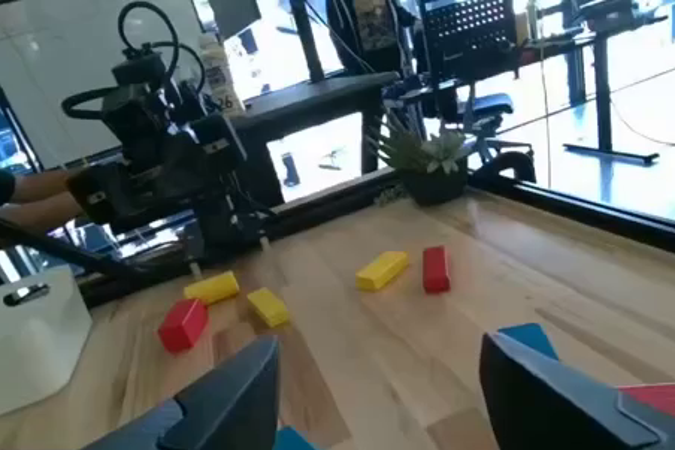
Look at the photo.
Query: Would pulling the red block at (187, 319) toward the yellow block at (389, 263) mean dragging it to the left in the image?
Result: No
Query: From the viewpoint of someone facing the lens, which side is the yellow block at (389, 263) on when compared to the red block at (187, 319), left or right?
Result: Left
